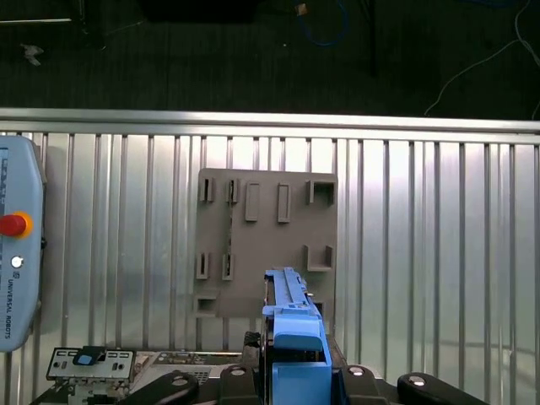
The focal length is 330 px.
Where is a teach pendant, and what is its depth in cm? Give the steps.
Position in the image: (14, 245)
Edges: (22, 137), (22, 344)
Size in pixels = 344 - 137 = 207 px
Real size ~ 28.3 cm
Depth = focal length * real size / size in pixels = 330 * 28.3 / 207 = 45.1 cm
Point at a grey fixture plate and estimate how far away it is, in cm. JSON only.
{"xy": [266, 240], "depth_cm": 48.9}
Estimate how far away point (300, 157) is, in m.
0.505
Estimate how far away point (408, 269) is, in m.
0.506
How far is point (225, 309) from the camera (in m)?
0.486
